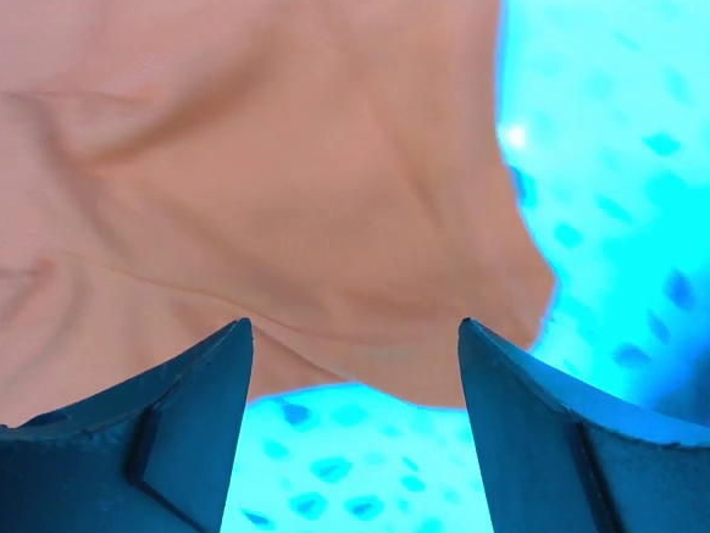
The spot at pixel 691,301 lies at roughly 255 mm from the camera.
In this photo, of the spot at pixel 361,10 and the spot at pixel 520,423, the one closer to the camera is the spot at pixel 520,423.
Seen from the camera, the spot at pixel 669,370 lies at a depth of 261 mm.
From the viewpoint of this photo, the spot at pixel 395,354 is 258 mm away.
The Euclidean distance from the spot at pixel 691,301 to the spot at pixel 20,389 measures 368 mm.
